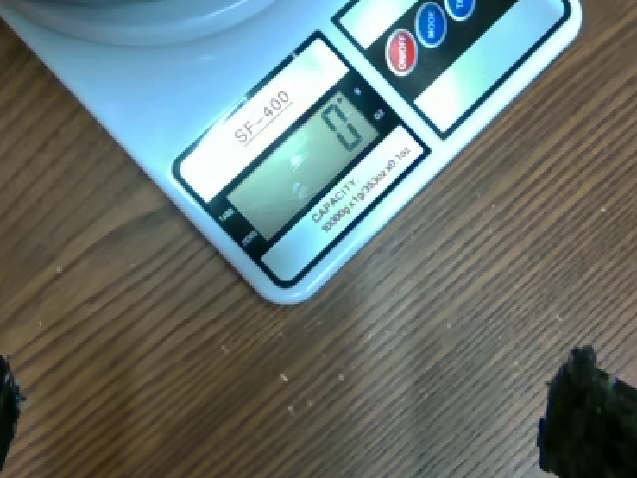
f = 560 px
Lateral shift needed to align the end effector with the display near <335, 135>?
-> Right by 15mm
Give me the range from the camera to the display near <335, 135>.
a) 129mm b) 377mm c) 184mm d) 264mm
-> c
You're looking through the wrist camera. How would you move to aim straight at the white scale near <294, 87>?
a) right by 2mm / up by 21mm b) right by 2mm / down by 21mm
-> a
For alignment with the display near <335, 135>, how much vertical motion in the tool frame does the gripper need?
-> Up by 7mm
